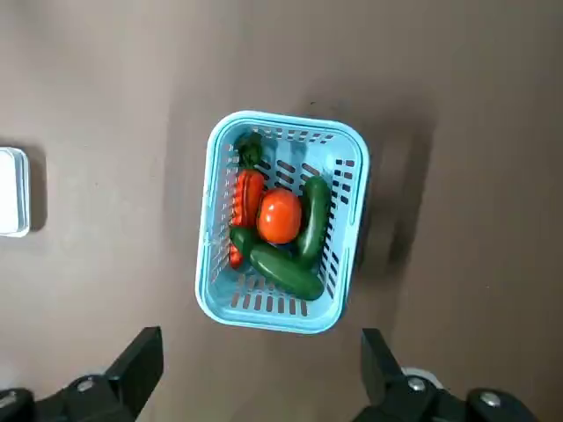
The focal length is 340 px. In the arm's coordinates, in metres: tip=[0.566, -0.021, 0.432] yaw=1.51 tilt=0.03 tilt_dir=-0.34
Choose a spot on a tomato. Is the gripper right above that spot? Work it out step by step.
Tomato: at (279, 216)
Going straight down, the gripper lands at: (279, 216)
Offset right in the picture ≈ 0.000 m
Offset up in the picture ≈ -0.001 m
Picture right, in the arm's axes = (cos(yaw), sin(yaw)) = (cos(1.51), sin(1.51)) = (0.061, 0.998)
Picture up, in the arm's axes = (-sin(yaw), cos(yaw)) = (-0.998, 0.061)
Move = offset right · picture right + offset up · picture up = 0.000 · (0.061, 0.998) + (-0.001) · (-0.998, 0.061) = (0.001, 0.000) m
Target = tip + move = (0.566, -0.021) + (0.001, 0.000) = (0.567, -0.021) m
Length of the move = √(0.001² + 0.000²) = 0.001 m
Lined up (within 0.02 m)? 0.001 < 0.02, so yes
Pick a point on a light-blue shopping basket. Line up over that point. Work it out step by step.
Light-blue shopping basket: at (348, 263)
Going straight down, the gripper lands at: (279, 216)
Offset right in the picture ≈ 0.090 m
Offset up in the picture ≈ -0.052 m
Picture right, in the arm's axes = (cos(yaw), sin(yaw)) = (cos(1.51), sin(1.51)) = (0.061, 0.998)
Picture up, in the arm's axes = (-sin(yaw), cos(yaw)) = (-0.998, 0.061)
Move = offset right · picture right + offset up · picture up = 0.090 · (0.061, 0.998) + (-0.052) · (-0.998, 0.061) = (0.057, 0.087) m
Target = tip + move = (0.566, -0.021) + (0.057, 0.087) = (0.623, 0.066) m
Length of the move = √(0.057² + 0.087²) = 0.104 m
Already lined up (within 0.02 m)? 0.104 ≥ 0.02, so no
